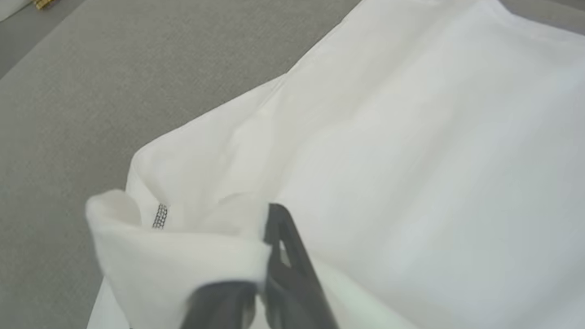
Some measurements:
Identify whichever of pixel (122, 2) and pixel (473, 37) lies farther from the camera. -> Pixel (122, 2), by depth.
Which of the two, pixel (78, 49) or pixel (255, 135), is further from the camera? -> I think pixel (78, 49).
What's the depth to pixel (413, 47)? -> 321 mm, roughly.
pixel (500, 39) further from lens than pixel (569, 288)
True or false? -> True.
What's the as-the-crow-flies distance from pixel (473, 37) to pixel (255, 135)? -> My estimate is 178 mm.
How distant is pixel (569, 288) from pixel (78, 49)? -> Just about 482 mm.
